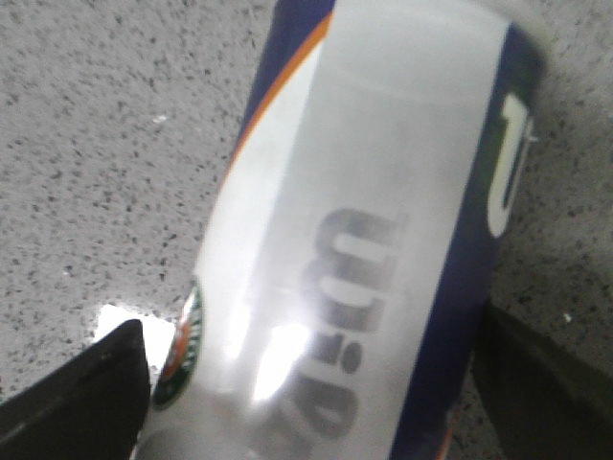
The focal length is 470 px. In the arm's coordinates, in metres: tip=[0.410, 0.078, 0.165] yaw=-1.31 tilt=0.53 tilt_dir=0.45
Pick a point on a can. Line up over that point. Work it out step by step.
Can: at (327, 330)
Where the gripper would land: (315, 348)
Offset right in the picture: about 0.006 m
Offset up in the picture: about 0.006 m
Picture right, in the arm's axes = (cos(yaw), sin(yaw)) = (cos(-1.31), sin(-1.31)) = (0.258, -0.966)
Picture up, in the arm's axes = (-sin(yaw), cos(yaw)) = (0.966, 0.258)
Move = offset right * picture right + offset up * picture up = 0.006 * (0.258, -0.966) + 0.006 * (0.966, 0.258) = (0.007, -0.004) m
Target = tip + move = (0.410, 0.078) + (0.007, -0.004) = (0.417, 0.074) m
Distance to move = sqrt(0.007^2 + (-0.004)^2) = 0.008 m
Already lined up (within 0.02 m)? 0.008 < 0.02, so yes
